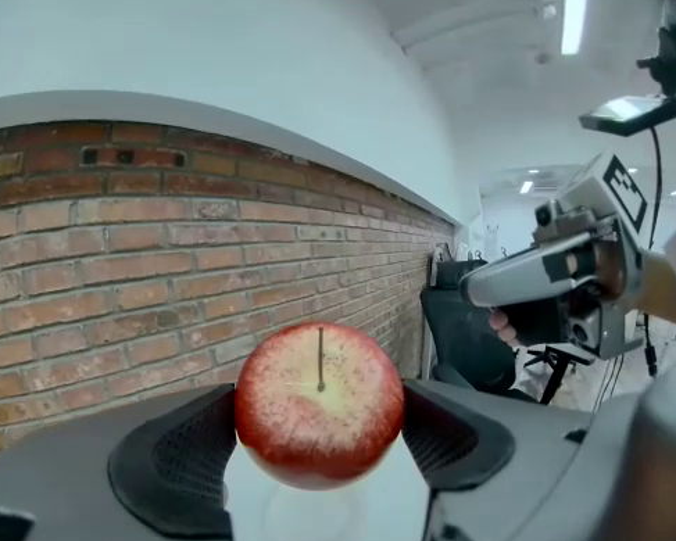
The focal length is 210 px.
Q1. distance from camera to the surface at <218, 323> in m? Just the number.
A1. 0.423

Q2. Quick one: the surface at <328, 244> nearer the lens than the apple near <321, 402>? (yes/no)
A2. no

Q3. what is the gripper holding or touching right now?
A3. a red apple

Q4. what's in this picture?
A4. a red apple between two black gripper fingers over a grey table, with a brick wall on the left and a hand holding another gripper device on the right.

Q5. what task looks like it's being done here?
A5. picking up or placing an apple

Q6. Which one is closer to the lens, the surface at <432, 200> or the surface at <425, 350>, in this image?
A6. surface at <432, 200>

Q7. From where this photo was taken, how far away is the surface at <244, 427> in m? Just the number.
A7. 0.058

